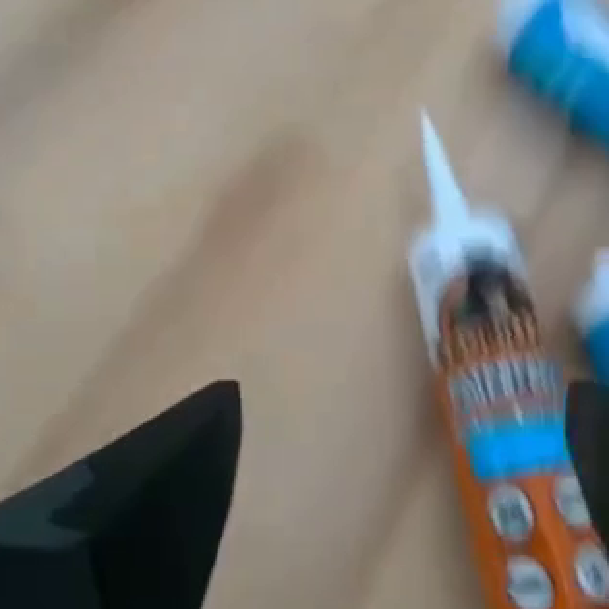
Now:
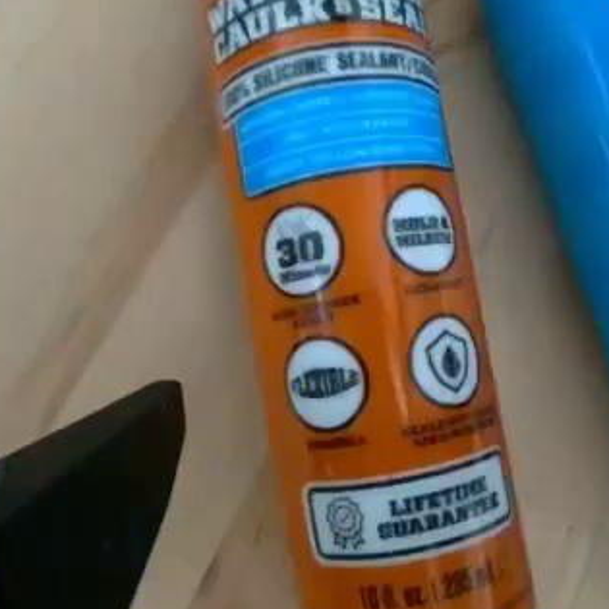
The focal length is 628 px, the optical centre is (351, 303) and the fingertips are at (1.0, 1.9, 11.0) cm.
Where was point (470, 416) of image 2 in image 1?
out of view
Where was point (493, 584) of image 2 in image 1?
out of view
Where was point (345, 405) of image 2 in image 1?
[543, 603]
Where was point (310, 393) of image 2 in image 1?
[521, 592]
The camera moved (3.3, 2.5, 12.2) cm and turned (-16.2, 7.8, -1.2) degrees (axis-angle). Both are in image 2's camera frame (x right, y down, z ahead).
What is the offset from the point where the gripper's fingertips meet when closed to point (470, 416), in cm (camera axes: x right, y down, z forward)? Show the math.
Match in image 1: out of view, so can't triangulate
Estimated depth: about 11.6 cm
Right of the camera = (x - centre x) * depth / focal length = (470 - 351) * 11.6 / 628 = 2.2 cm
Down from the camera = (y - centre y) * depth / focal length = (416 - 303) * 11.6 / 628 = 2.1 cm
Offset = (right, down, depth) - fingertips = (2.2, 2.1, 11.6) - (1.0, 1.9, 11.0) = (1.2, 0.2, 0.6) cm
Between the fingers? maybe
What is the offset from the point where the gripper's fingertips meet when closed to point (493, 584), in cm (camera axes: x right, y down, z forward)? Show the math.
Match in image 1: out of view, so can't triangulate
Estimated depth: about 11.3 cm
Right of the camera = (x - centre x) * depth / focal length = (493 - 351) * 11.3 / 628 = 2.6 cm
Down from the camera = (y - centre y) * depth / focal length = (584 - 303) * 11.3 / 628 = 5.1 cm
Offset = (right, down, depth) - fingertips = (2.6, 5.1, 11.3) - (1.0, 1.9, 11.0) = (1.6, 3.2, 0.3) cm
Between the fingers? no
